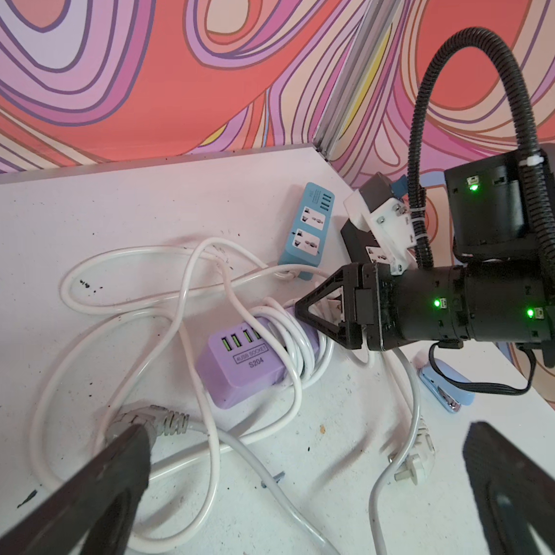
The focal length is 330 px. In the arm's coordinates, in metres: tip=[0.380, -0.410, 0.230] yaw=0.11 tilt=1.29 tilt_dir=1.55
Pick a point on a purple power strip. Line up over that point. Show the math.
Purple power strip: pixel (238, 366)
Going straight down, the gripper lands at: (193, 541)
Offset right in the picture ≈ 0.005 m
Offset up in the picture ≈ 0.100 m
Picture right, in the arm's axes = (cos(yaw), sin(yaw)) = (cos(0.11), sin(0.11)) = (0.994, 0.110)
Picture up, in the arm's axes = (-sin(yaw), cos(yaw)) = (-0.110, 0.994)
Move = offset right * picture right + offset up * picture up = 0.005 * (0.994, 0.110) + 0.100 * (-0.110, 0.994) = (-0.006, 0.100) m
Target = tip + move = (0.380, -0.410) + (-0.006, 0.100) = (0.374, -0.310) m
Length of the move = sqrt((-0.006)^2 + 0.100^2) = 0.100 m
Lined up before moving (within 0.02 m)? 0.100 >= 0.02, so no
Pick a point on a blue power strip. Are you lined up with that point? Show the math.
Blue power strip: pixel (312, 216)
Going straight down, the gripper lands at: (193, 541)
Offset right in the picture ≈ 0.085 m
Offset up in the picture ≈ 0.351 m
Picture right, in the arm's axes = (cos(yaw), sin(yaw)) = (cos(0.11), sin(0.11)) = (0.994, 0.110)
Picture up, in the arm's axes = (-sin(yaw), cos(yaw)) = (-0.110, 0.994)
Move = offset right * picture right + offset up * picture up = 0.085 * (0.994, 0.110) + 0.351 * (-0.110, 0.994) = (0.046, 0.358) m
Target = tip + move = (0.380, -0.410) + (0.046, 0.358) = (0.426, -0.052) m
Length of the move = sqrt(0.046^2 + 0.358^2) = 0.361 m
Lined up (within 0.02 m)? 0.361 >= 0.02, so no
